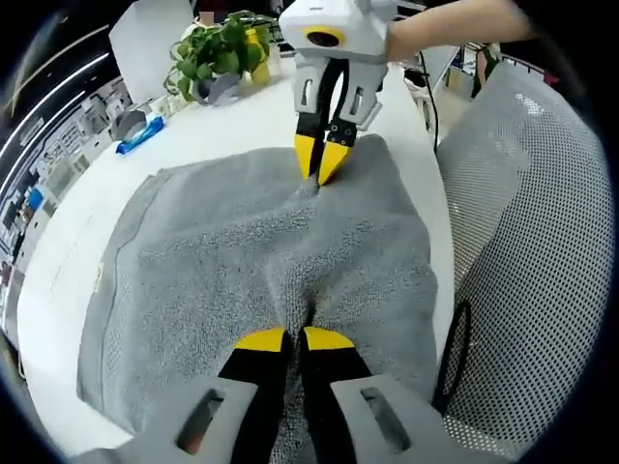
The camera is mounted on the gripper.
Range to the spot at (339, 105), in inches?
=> Depth: 6.1 in.
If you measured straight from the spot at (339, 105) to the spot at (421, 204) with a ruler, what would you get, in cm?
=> Looks like 12.3 cm.
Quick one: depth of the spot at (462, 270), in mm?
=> 132 mm from the camera.
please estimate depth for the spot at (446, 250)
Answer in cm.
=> The depth is 14.7 cm.
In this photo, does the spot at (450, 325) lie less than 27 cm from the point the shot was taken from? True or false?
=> true
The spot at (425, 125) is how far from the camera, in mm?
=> Around 289 mm.
